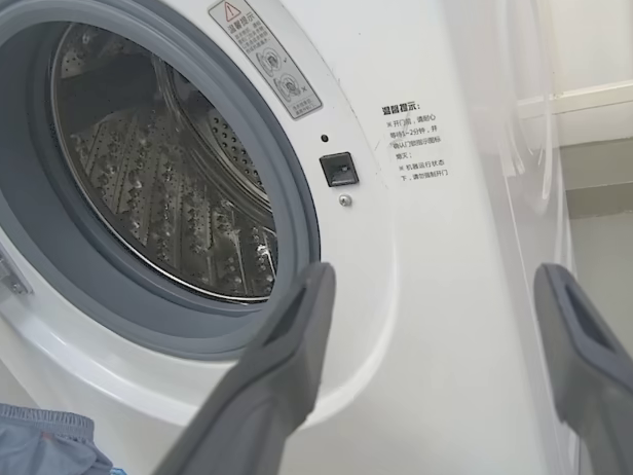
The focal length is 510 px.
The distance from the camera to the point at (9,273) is 0.535 m.
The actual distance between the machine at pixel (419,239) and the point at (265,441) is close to 0.231 m.
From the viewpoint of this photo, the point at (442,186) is 0.269 m away.
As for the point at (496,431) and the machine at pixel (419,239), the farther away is the point at (496,431).
